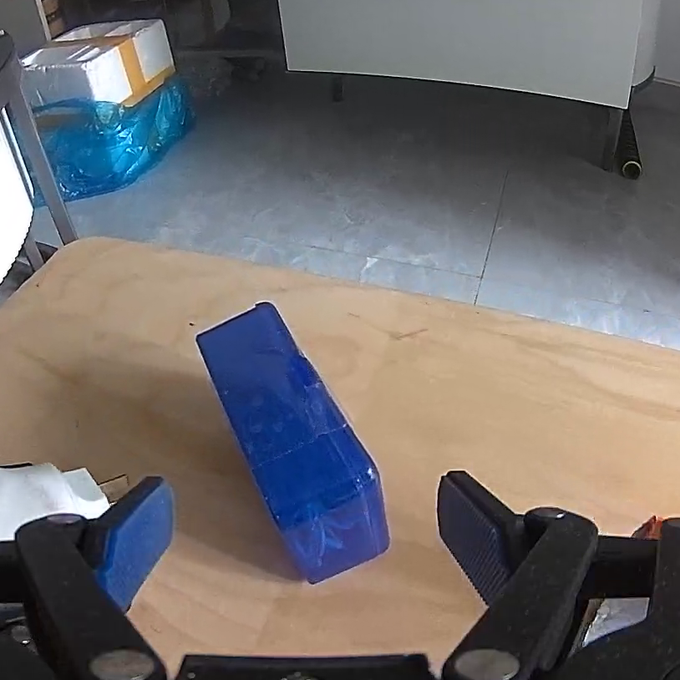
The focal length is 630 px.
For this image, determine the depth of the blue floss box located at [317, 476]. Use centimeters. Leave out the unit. 17.4
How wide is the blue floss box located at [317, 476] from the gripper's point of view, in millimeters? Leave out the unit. 32
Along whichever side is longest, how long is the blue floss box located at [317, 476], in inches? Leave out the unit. 3.8
